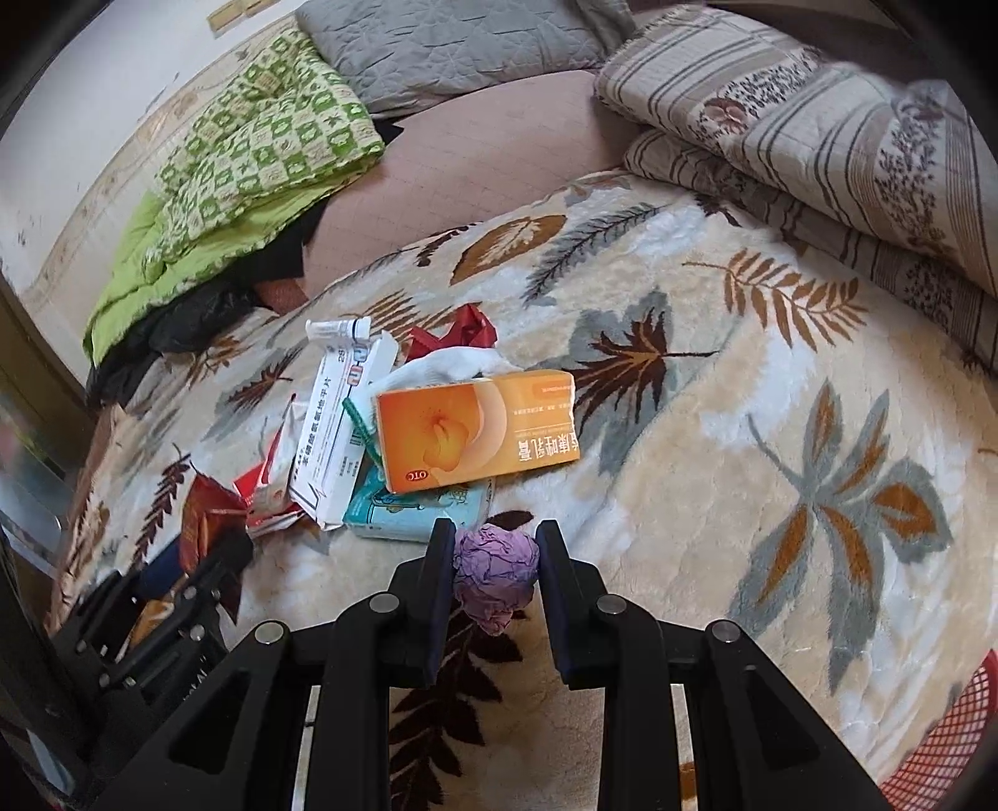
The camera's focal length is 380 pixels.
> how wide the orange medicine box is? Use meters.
~0.046 metres
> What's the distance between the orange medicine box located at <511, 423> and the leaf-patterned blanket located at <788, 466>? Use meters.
~0.146 metres
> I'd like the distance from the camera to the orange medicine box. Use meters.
~0.184 metres
